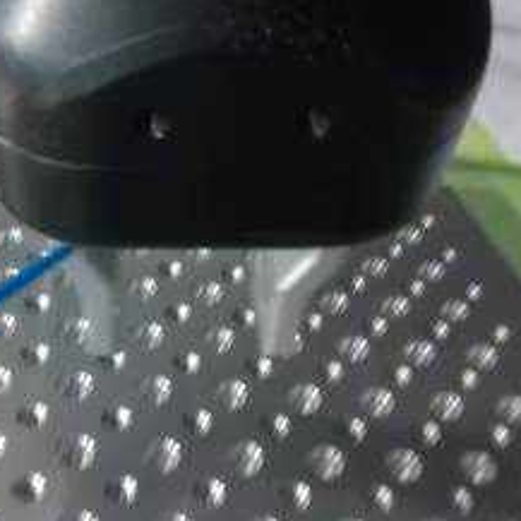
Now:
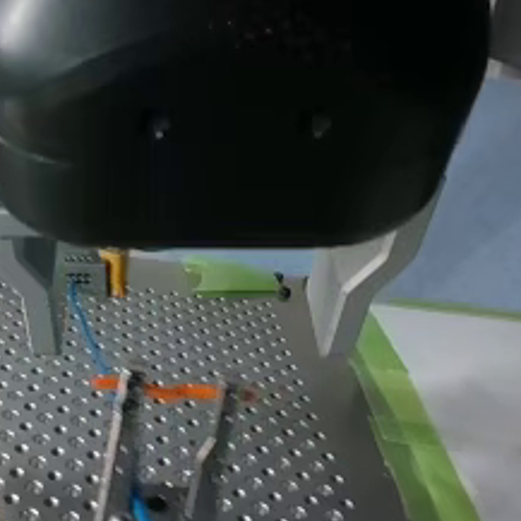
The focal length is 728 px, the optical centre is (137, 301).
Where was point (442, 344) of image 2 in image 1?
out of view
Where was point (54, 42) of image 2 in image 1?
moved
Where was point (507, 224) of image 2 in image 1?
out of view
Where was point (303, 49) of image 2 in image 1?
on the gripper
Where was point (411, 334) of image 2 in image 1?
out of view
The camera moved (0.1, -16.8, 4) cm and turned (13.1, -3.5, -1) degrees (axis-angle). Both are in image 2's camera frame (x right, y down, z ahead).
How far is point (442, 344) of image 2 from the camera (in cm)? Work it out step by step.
Same point in image 1: out of view, so can't triangulate
Depth ≈ 60.5 cm
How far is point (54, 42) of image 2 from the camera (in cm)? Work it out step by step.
Same point in image 1: it moved, so can't triangulate
Depth ≈ 7.4 cm
